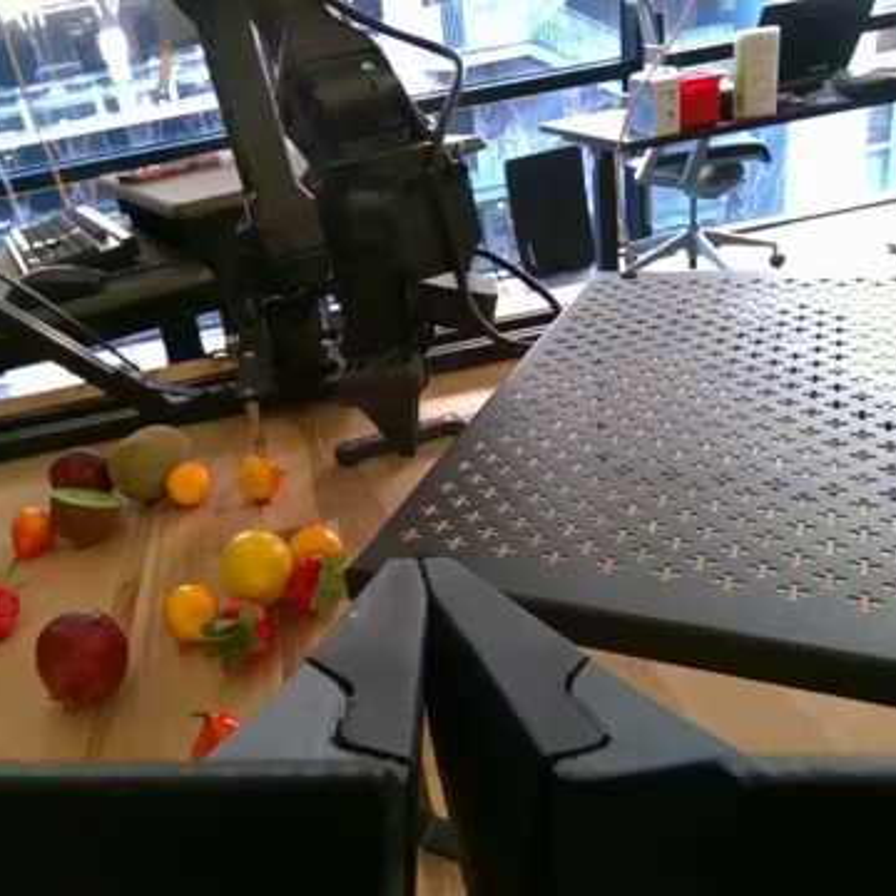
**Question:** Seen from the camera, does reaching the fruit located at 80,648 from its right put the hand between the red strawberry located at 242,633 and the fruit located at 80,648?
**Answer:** yes

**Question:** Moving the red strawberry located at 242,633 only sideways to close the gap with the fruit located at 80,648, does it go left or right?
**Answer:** left

